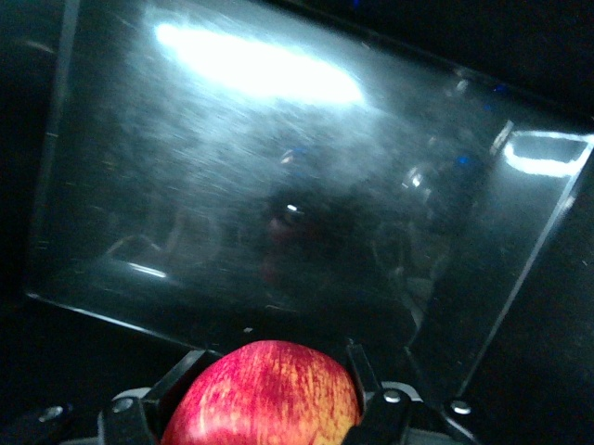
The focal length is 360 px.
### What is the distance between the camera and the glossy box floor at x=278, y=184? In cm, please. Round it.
21 centimeters

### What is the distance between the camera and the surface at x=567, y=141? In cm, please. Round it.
20 centimeters

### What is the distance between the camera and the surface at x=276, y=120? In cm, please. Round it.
20 centimeters

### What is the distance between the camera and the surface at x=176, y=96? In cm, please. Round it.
20 centimeters

